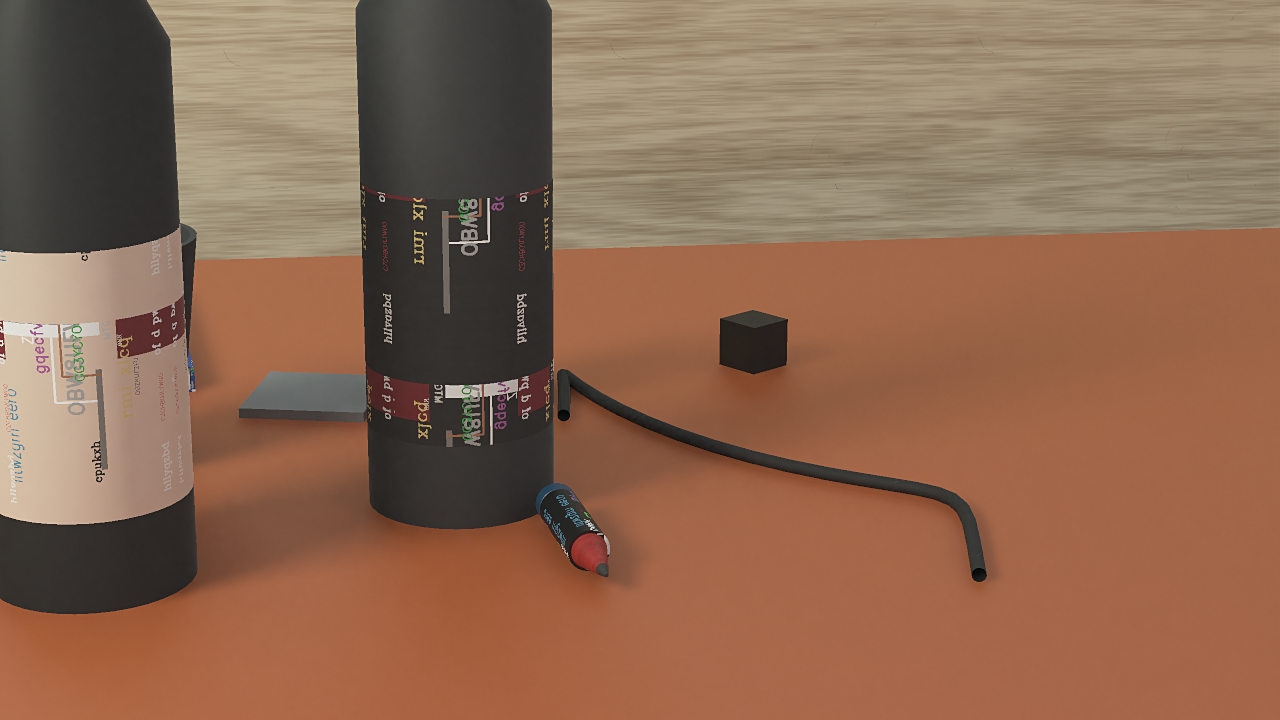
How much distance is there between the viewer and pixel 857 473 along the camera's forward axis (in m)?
1.117

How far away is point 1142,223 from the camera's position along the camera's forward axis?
1.799 m

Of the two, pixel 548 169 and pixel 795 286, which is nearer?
pixel 548 169

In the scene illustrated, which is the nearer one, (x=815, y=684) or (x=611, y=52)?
(x=815, y=684)

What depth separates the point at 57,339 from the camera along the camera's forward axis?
3.044 feet

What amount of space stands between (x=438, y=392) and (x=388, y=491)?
6.0 centimetres

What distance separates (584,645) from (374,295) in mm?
208

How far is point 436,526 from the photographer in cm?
106.0

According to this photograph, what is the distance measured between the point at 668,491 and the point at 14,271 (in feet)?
1.112

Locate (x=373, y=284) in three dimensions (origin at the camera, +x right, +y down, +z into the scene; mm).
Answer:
(-121, -34, 1047)

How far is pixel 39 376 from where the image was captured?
93.3 cm

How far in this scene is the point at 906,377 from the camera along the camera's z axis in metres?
1.292

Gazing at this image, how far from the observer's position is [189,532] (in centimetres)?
99.2

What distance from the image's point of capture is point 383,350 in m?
1.050

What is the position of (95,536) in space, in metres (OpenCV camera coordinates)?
(-0.225, 0.073, 0.954)

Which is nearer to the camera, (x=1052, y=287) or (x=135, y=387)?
(x=135, y=387)

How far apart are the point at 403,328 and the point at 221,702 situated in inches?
8.67
